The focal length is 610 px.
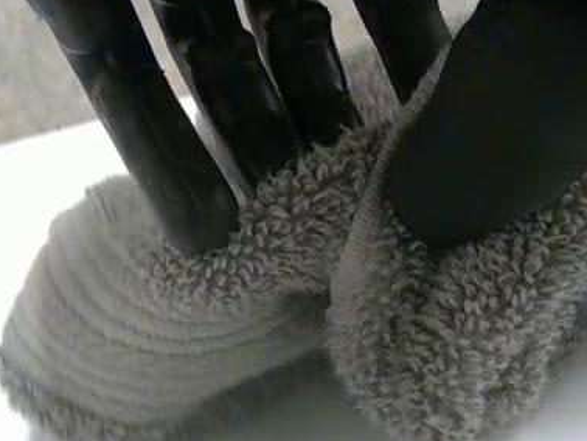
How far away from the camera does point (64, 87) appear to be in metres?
0.616

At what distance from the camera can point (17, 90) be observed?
0.608m

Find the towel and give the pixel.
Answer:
(458,329)

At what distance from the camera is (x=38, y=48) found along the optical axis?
60.0 cm

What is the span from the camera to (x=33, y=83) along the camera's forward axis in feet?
1.995

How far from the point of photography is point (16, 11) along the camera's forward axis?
586 millimetres
